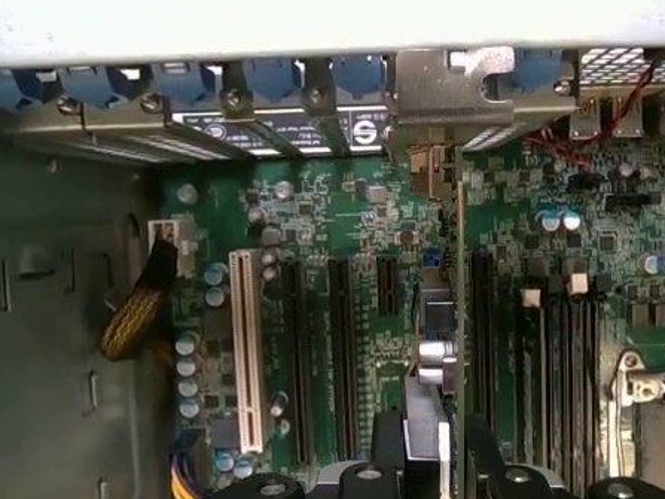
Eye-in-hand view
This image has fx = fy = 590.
(1) From where this photo was taken, how far away is the spot at pixel x=170, y=52? [cm]
Solution: 10.6 centimeters
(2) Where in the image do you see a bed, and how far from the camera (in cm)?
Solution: I can't answer that: there isn't a bed in the photo.
(3) Which is the far one, the spot at pixel x=470, y=300 or the spot at pixel x=344, y=18?
Solution: the spot at pixel x=470, y=300
(4) If I drew a straight line from the green motherboard at x=329, y=230 to the spot at pixel x=256, y=446, how long would it be? [cm]
Solution: 9.7 centimeters
